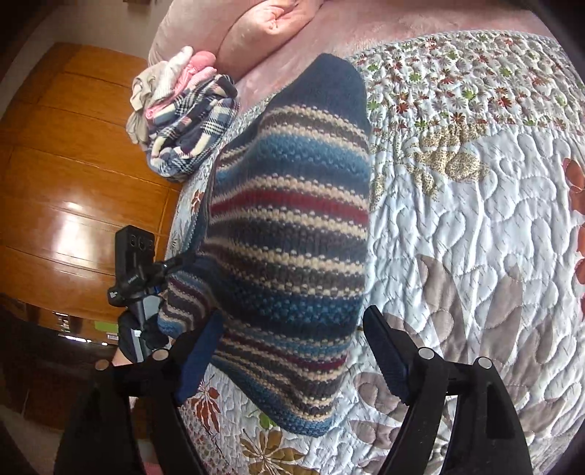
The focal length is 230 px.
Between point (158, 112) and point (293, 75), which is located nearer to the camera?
point (293, 75)

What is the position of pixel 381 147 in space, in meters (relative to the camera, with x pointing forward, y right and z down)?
(0.167, 0.075, -0.086)

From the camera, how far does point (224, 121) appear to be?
454mm

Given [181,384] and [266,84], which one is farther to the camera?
[266,84]

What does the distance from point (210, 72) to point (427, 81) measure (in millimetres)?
605

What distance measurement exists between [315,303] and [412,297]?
0.222 feet

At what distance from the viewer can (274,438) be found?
180 mm

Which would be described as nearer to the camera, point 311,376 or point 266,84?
point 311,376

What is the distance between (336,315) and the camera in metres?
0.120

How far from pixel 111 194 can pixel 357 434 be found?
1790mm

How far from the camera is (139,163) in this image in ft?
4.322

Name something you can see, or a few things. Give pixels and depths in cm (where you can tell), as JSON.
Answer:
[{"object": "wooden wardrobe", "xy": [73, 163]}, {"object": "sweater", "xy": [292, 219], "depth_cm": 11.6}, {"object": "pink pillow", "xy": [263, 29]}]

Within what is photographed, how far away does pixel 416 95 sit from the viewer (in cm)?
14.5

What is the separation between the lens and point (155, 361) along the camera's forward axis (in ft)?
0.223

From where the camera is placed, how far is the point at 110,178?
1.157m

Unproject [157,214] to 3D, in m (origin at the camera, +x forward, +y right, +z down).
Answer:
(1.492, -1.042, -0.268)

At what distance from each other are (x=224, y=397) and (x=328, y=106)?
35.1 cm

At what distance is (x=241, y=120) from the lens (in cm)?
41.7
